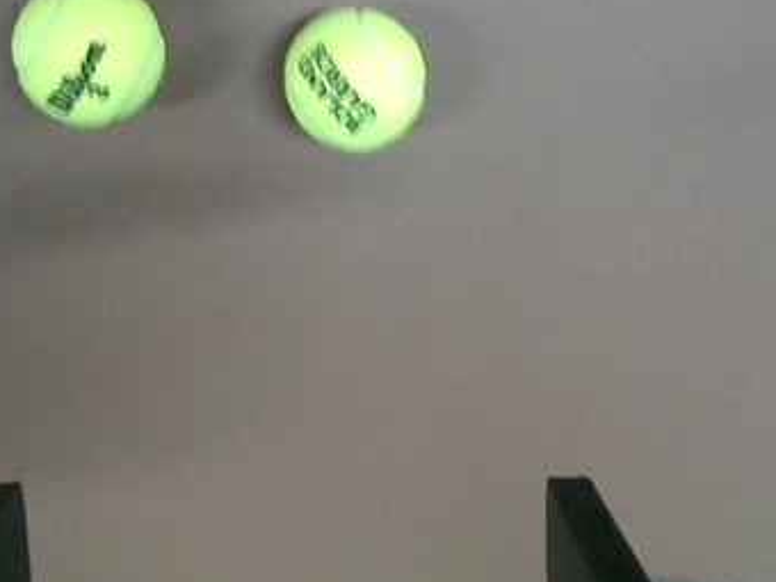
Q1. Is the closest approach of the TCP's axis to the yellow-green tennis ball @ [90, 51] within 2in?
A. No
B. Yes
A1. A

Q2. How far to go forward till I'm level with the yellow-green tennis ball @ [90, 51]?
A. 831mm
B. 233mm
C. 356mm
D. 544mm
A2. B

